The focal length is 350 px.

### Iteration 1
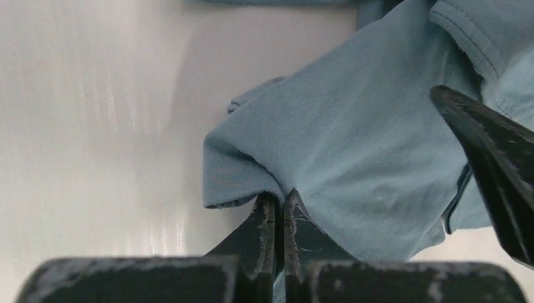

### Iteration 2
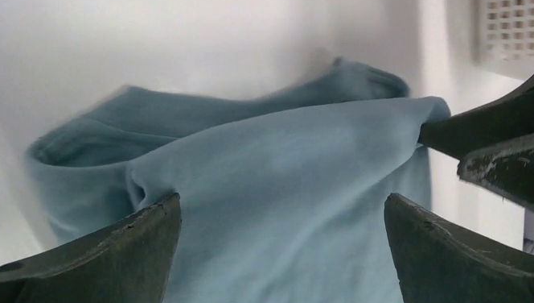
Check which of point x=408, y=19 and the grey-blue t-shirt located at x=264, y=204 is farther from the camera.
point x=408, y=19
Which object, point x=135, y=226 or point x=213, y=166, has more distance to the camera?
point x=213, y=166
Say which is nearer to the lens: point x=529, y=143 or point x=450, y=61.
point x=529, y=143
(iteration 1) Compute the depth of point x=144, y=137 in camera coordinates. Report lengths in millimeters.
about 149 mm
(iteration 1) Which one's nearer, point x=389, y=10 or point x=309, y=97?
point x=309, y=97
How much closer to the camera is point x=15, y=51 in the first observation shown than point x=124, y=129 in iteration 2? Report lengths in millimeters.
44 mm
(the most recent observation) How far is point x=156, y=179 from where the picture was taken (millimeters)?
about 157 mm
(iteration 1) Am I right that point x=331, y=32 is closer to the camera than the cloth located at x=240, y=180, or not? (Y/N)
N
